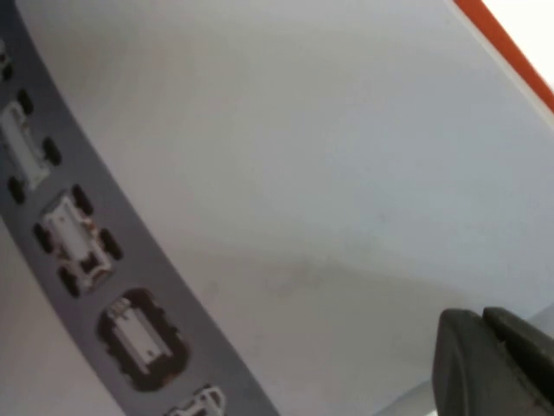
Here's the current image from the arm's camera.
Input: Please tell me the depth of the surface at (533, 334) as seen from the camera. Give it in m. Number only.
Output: 0.100
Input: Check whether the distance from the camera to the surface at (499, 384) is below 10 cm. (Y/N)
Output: Y
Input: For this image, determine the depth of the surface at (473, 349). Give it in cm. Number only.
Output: 9.4
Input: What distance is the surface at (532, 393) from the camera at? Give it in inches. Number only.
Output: 3.2
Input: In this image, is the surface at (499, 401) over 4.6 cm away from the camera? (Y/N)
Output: Y
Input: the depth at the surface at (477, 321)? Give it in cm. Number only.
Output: 10.5
